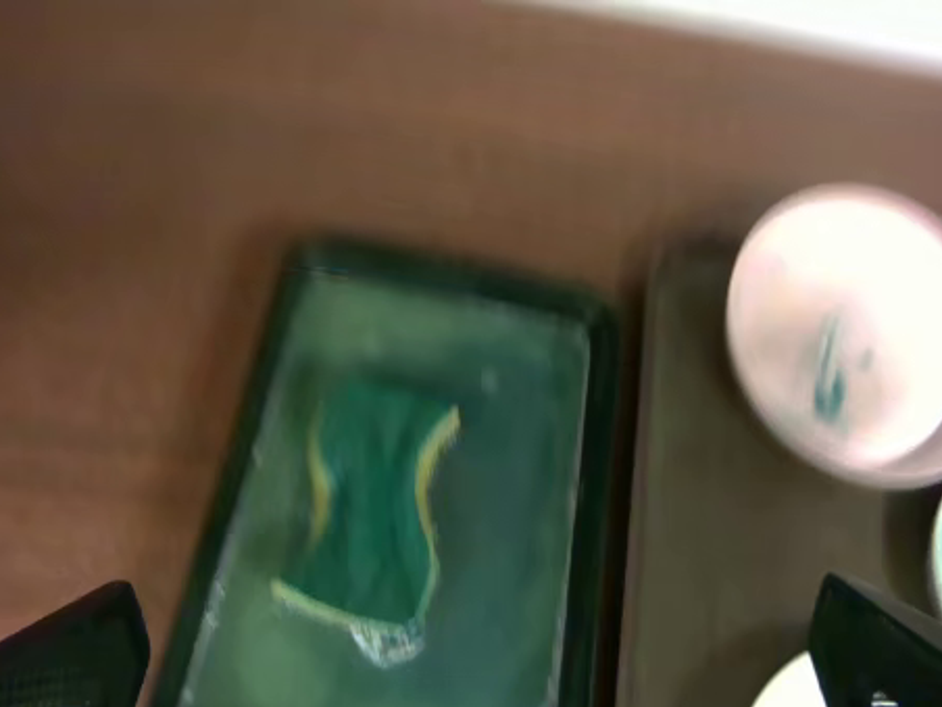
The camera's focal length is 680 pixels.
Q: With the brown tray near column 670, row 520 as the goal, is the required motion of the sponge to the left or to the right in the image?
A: Right
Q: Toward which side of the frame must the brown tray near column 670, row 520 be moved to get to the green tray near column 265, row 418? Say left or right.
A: Left
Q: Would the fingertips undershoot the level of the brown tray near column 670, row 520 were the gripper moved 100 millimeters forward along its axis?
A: Yes
